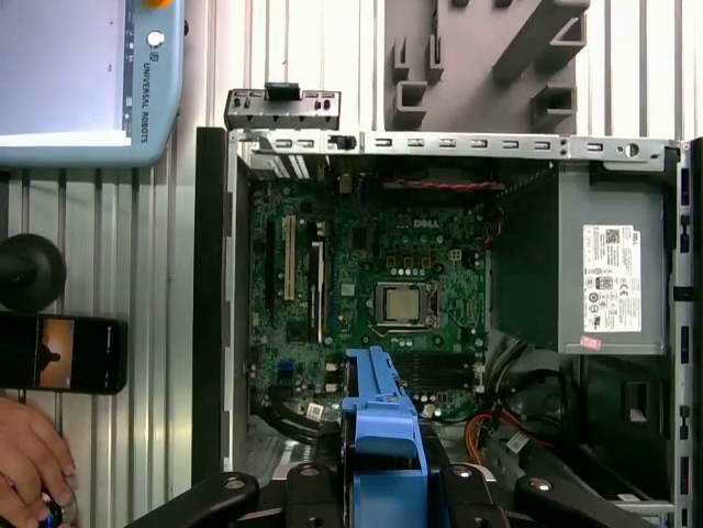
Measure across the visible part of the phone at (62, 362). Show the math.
Actual span ≈ 7.8 cm
Opposite edges: (61, 391), (65, 316)
Apparent span = sqrt((65 - 61)^2 + (391 - 316)^2) = 75 px
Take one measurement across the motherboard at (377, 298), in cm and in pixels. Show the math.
Actual span ≈ 24.1 cm
Opposite edges: (252, 298), (484, 298)
Apparent span = 484 - 252 = 232 px
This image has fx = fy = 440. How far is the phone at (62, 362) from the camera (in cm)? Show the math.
Depth = focal length * actual span / apparent span = 440 * 7.8 / 75 = 45.8 cm
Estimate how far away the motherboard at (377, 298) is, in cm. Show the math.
Depth = focal length * actual span / apparent span = 440 * 24.1 / 232 = 45.7 cm
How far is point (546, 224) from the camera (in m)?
0.334
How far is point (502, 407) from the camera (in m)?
0.425
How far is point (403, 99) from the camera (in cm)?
44.5
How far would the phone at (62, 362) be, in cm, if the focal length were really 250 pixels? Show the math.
Depth = focal length * actual span / apparent span = 250 * 7.8 / 75 = 26.0 cm
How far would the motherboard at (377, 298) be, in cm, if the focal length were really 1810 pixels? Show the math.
Depth = focal length * actual span / apparent span = 1810 * 24.1 / 232 = 188.0 cm
